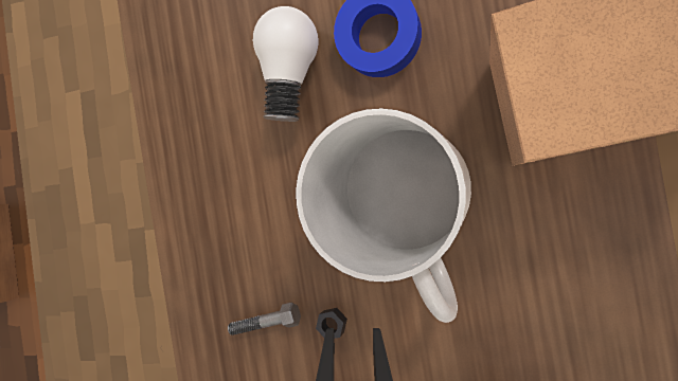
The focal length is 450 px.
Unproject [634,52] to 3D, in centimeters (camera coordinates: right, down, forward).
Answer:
(12.2, -5.7, 18.6)

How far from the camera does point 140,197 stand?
0.387m

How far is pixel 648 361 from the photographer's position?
0.274 meters

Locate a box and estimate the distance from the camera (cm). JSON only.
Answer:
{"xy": [584, 74], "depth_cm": 19.2}

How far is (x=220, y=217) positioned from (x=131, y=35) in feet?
0.575

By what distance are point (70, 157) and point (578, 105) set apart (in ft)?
1.344

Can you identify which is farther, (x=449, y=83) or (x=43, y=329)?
(x=43, y=329)

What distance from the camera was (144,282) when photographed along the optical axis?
0.389 meters

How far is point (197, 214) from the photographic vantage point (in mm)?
370

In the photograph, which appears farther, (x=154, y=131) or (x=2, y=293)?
(x=2, y=293)

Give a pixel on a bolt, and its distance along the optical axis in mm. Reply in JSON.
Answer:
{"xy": [268, 320], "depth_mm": 339}

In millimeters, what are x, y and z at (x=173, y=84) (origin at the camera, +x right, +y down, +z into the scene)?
(-137, -88, 372)

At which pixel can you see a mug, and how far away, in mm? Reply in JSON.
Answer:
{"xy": [386, 201], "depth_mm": 316}

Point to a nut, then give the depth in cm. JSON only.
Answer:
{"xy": [336, 316], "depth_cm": 32.4}

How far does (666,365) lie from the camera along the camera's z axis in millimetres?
271

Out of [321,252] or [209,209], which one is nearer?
[321,252]

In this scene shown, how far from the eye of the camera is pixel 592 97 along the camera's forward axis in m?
0.192

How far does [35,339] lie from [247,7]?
162.9 cm

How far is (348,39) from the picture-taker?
305 mm

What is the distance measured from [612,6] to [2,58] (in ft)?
6.070

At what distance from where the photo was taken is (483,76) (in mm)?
297

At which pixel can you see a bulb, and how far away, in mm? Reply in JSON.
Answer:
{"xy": [284, 58], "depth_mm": 299}
